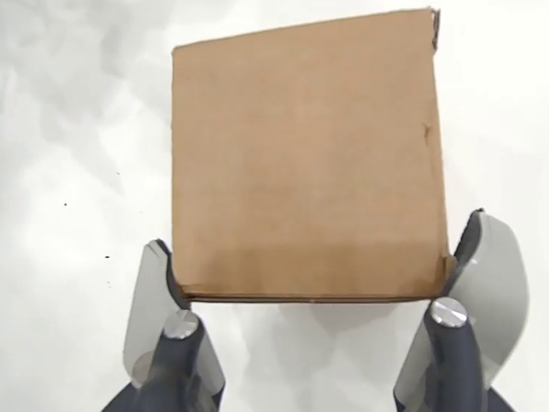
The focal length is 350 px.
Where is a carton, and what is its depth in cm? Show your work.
Position in the image: (307, 147)
Opposite edges: (299, 25), (315, 303)
Size in pixels = sqrt((315 - 299)^2 + (303 - 25)^2) = 278 px
Real size: about 8.0 cm
Depth = focal length * real size / size in pixels = 350 * 8.0 / 278 = 10.1 cm
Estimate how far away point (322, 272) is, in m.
0.10
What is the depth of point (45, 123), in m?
0.21
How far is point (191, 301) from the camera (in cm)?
10.6
